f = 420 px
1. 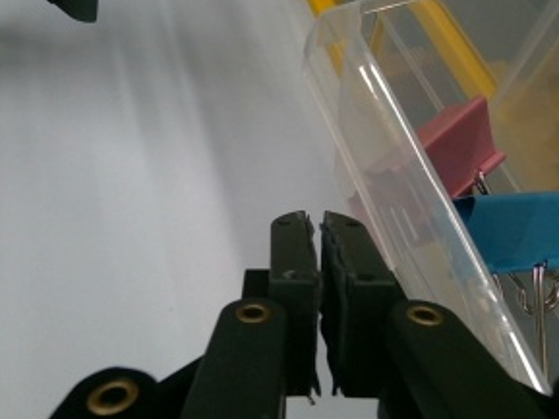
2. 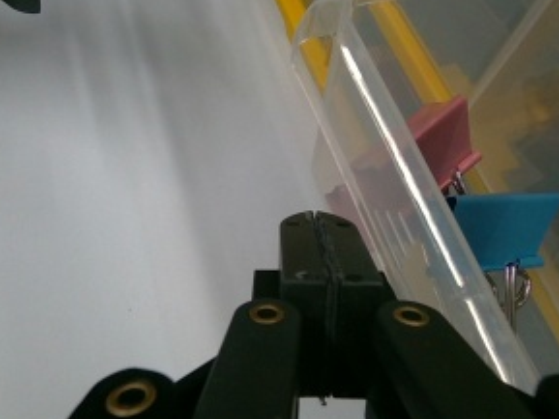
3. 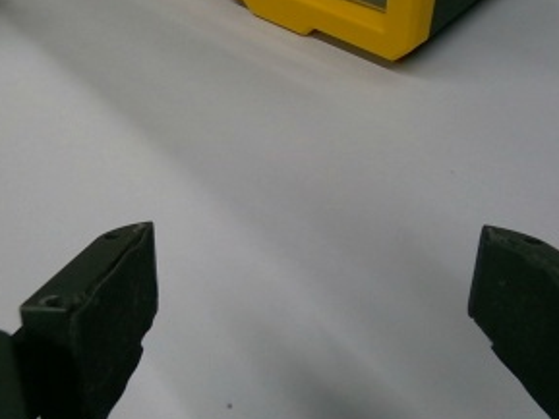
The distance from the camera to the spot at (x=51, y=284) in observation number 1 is 0.27 m.
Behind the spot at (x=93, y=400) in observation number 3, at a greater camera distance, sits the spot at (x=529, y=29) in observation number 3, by 0.17 m.
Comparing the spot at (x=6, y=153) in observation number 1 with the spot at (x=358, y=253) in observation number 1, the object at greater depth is the spot at (x=6, y=153) in observation number 1.
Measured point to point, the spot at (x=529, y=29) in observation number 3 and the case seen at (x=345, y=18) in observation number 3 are 0.11 m apart.
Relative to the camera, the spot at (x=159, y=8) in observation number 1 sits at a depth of 0.39 m.
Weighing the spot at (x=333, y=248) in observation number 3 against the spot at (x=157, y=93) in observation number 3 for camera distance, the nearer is the spot at (x=333, y=248) in observation number 3.
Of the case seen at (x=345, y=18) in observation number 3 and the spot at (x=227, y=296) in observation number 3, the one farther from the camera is the case seen at (x=345, y=18) in observation number 3.
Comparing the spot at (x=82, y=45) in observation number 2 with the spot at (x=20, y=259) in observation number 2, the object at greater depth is the spot at (x=82, y=45) in observation number 2.
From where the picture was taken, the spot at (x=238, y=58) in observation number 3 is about 0.26 m away.
